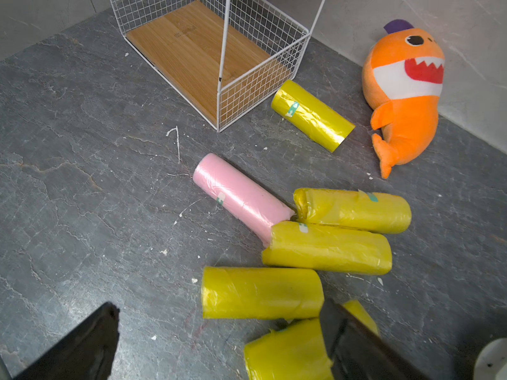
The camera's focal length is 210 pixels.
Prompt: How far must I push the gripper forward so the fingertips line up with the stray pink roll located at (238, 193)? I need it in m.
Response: 0.181 m

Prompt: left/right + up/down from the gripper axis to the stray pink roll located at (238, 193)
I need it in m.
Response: right by 0.015 m, then down by 0.038 m

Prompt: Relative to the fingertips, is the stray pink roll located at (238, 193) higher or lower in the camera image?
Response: higher

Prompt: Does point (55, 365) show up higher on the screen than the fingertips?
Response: no

